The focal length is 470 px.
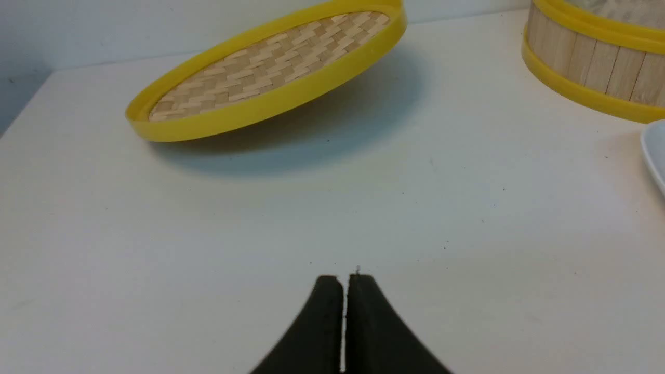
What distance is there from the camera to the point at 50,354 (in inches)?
10.06

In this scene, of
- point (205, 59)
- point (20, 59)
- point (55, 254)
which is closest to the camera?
point (55, 254)

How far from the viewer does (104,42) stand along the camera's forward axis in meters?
0.511

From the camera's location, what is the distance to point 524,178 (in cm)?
32.7

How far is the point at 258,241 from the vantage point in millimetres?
304

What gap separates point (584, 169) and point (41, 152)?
42.9cm

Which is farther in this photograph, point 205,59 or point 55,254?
point 205,59

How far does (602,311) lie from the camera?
250mm

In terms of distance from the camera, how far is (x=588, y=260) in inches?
10.79

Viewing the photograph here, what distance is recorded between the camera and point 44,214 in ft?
1.120

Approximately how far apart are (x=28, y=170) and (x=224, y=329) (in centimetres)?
24.4

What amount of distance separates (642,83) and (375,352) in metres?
0.361

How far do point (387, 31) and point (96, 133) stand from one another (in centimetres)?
26.9

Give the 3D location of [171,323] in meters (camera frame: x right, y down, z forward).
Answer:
(-0.092, 0.073, 0.264)

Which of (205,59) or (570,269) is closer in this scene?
(570,269)

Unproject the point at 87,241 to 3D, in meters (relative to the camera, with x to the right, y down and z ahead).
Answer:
(-0.166, 0.033, 0.317)

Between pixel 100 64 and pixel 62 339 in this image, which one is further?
pixel 100 64

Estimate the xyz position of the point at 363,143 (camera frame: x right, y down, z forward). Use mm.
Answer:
(23, -39, 371)

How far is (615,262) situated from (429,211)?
0.361 feet

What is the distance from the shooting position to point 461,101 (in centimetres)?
40.4

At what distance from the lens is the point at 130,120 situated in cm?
34.0

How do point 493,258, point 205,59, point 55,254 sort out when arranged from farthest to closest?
point 205,59
point 55,254
point 493,258

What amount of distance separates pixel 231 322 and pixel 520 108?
28.5 centimetres
